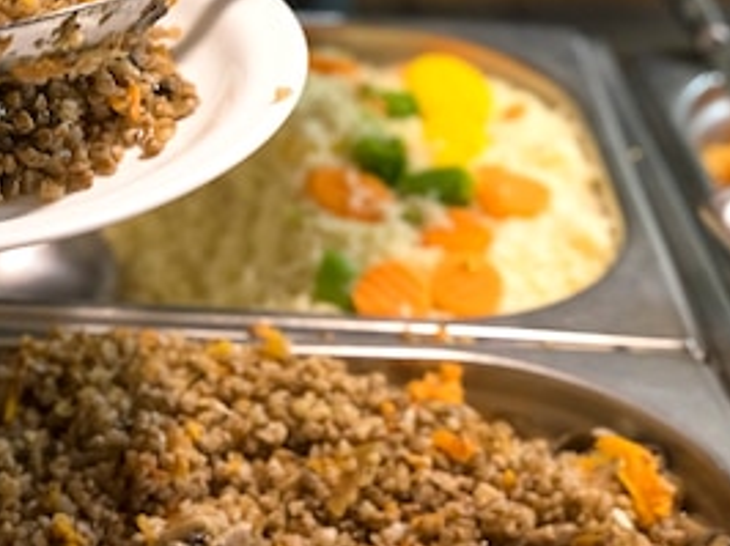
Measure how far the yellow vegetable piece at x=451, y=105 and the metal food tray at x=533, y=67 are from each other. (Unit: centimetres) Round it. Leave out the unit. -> 4
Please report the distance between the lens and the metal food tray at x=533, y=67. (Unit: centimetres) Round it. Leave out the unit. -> 99
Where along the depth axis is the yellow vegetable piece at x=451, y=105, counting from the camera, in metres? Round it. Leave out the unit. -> 0.98
